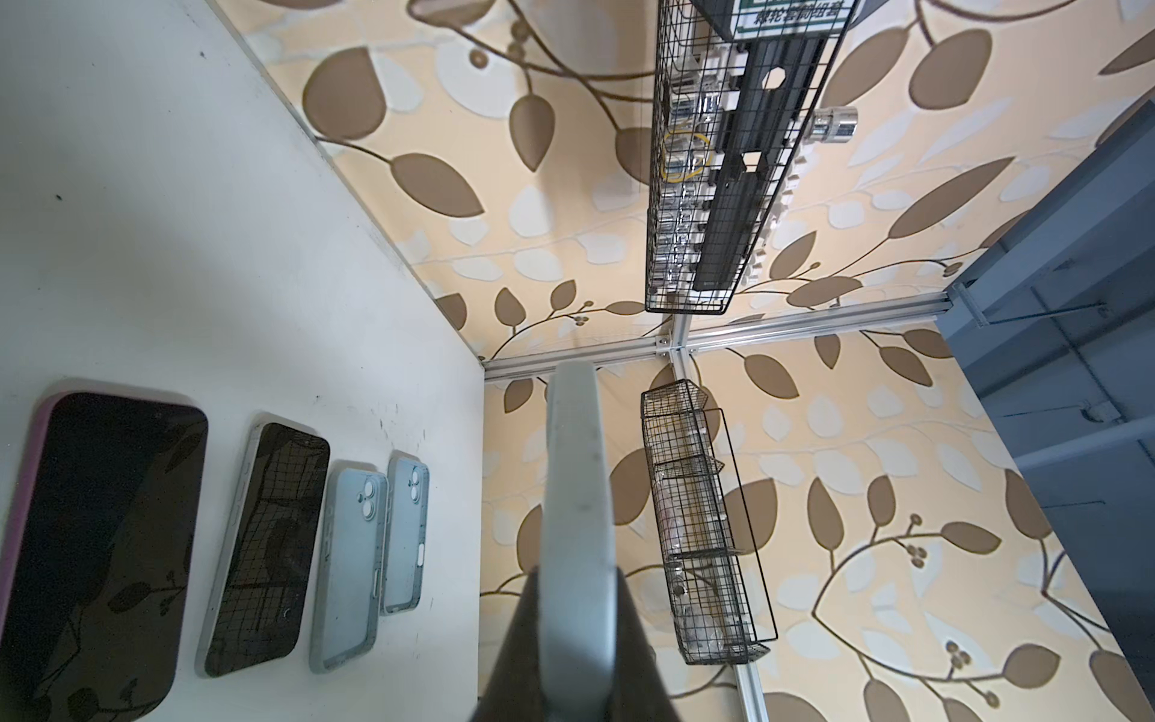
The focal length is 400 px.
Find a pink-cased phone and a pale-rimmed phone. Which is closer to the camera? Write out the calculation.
Pink-cased phone: pixel (100, 549), depth: about 19.3 cm
Pale-rimmed phone: pixel (268, 549), depth: about 28.0 cm
Comparison: 19.3 < 28.0
Answer: pink-cased phone
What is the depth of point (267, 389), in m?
0.307
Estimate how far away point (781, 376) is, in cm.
80.8
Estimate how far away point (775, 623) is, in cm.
63.6
